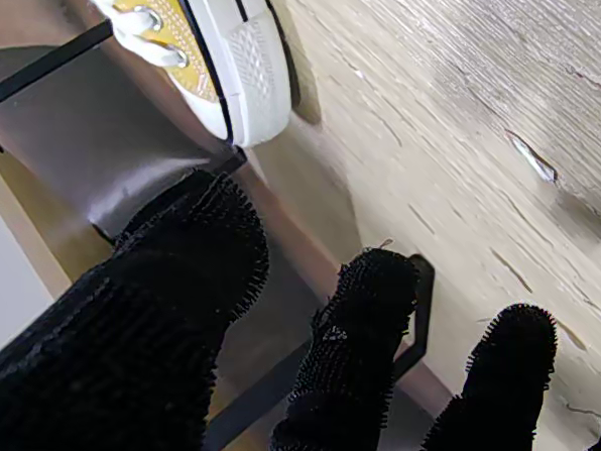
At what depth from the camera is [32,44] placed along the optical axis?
2.220 feet

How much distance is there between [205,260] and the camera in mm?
82

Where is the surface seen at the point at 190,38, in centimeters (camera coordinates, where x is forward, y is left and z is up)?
(23.0, 4.1, 7.3)

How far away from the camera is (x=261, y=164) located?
51.0cm

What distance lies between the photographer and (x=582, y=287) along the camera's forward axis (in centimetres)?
15.9

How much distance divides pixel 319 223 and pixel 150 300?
0.390 metres

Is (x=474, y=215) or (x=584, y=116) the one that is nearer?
(x=584, y=116)

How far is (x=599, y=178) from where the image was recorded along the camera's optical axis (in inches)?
4.75

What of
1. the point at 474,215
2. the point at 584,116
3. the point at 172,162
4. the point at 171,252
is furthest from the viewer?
the point at 172,162

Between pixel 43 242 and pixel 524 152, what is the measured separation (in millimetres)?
286

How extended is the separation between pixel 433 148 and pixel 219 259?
4.96 inches

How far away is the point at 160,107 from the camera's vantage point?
2.068 ft

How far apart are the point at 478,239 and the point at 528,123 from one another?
81mm

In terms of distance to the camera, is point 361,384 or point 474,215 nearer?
point 361,384

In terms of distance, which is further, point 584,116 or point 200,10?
point 200,10

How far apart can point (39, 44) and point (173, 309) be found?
0.692m

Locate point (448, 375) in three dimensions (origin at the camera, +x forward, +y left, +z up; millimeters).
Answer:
(415, -116, -118)

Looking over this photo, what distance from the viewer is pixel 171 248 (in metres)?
0.082

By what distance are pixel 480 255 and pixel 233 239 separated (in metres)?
0.151

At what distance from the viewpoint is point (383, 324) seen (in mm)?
121

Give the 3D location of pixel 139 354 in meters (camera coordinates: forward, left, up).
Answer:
(0.068, 0.018, -0.015)

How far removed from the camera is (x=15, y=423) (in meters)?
0.060

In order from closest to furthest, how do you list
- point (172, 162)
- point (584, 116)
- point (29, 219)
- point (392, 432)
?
point (584, 116) < point (29, 219) < point (392, 432) < point (172, 162)
